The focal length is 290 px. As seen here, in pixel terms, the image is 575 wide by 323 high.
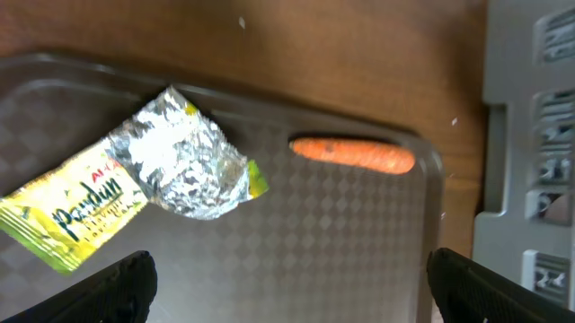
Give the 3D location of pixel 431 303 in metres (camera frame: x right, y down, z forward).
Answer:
(0.166, 0.165, 0.338)

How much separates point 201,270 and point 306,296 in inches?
4.03

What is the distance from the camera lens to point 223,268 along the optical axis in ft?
0.761

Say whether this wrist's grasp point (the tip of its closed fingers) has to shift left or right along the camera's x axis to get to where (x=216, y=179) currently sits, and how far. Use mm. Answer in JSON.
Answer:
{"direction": "left", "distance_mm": 50}

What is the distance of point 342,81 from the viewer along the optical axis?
0.293 meters

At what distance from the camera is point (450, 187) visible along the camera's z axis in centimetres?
37.2

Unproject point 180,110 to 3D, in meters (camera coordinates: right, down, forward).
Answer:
(-0.071, -0.034, 0.189)

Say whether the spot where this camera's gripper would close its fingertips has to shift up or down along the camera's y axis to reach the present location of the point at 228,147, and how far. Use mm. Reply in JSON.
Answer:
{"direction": "up", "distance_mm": 44}

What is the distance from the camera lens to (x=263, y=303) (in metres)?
0.248

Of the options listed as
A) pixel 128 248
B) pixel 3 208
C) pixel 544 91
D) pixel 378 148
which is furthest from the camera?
pixel 544 91

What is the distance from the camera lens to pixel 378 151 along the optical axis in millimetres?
277

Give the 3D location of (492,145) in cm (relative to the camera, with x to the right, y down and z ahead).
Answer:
(27.6, -2.3, 39.4)

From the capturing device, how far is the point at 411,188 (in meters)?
0.334

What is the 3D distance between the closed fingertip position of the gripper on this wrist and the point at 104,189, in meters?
0.148

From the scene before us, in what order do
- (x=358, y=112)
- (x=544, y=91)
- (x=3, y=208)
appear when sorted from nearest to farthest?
(x=3, y=208)
(x=358, y=112)
(x=544, y=91)

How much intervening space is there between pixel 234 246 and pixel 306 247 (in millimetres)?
69

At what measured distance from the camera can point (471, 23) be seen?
39.6 centimetres

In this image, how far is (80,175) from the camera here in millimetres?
177

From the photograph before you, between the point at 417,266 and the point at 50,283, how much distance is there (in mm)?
340

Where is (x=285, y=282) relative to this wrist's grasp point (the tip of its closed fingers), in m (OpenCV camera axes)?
(-0.003, 0.072, 0.162)

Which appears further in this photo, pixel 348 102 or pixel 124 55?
pixel 348 102

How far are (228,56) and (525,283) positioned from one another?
1.341ft

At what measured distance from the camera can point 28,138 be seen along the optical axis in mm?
178

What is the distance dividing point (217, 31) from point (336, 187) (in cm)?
17.3

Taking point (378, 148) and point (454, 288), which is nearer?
point (454, 288)

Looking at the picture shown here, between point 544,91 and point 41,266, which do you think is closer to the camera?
point 41,266

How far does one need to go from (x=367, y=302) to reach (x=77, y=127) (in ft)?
0.983
